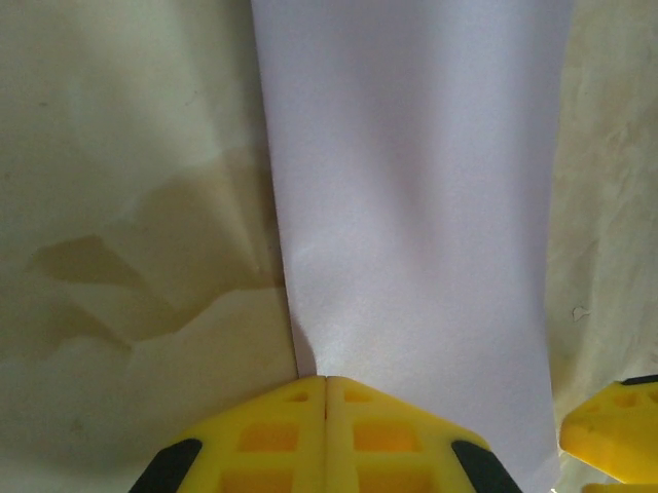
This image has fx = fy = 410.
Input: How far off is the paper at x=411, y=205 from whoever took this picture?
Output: The camera is 9.6 cm from the paper at x=411, y=205.
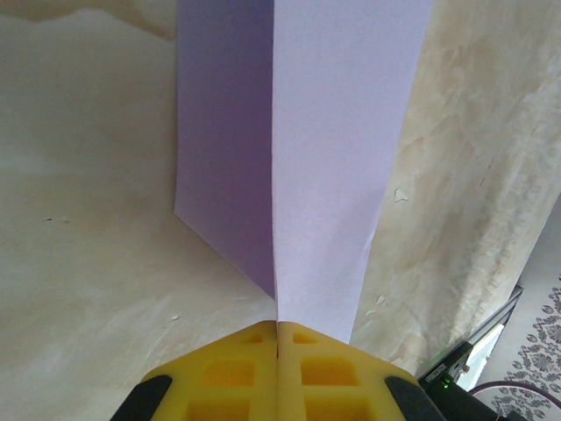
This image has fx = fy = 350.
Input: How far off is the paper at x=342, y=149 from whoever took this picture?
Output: The camera is 11.2 cm from the paper at x=342, y=149.
